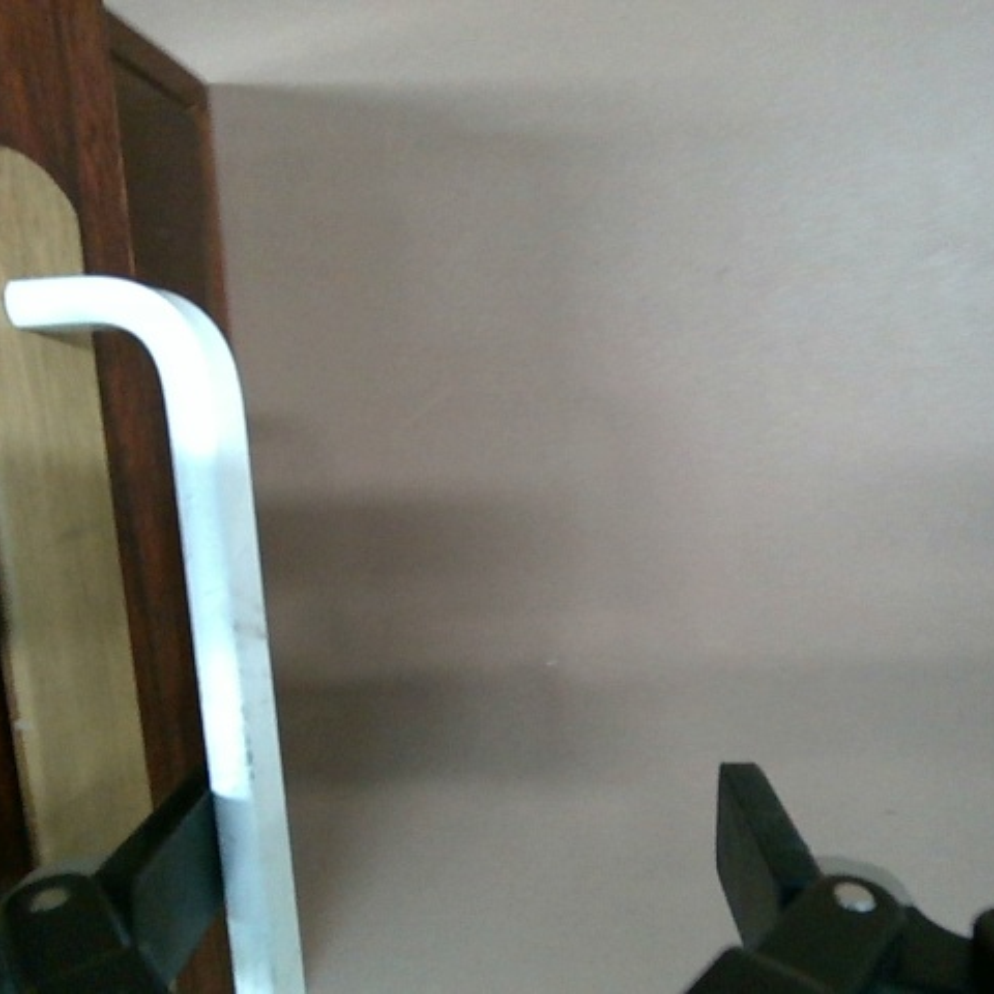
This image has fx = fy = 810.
Query: Give me the side offset to the white handle, measured from the fingertips.
Result: left 4.1 centimetres
Query: Does the robot need to move its hand up or down, as its camera sees things, to point at the white handle?
Result: up
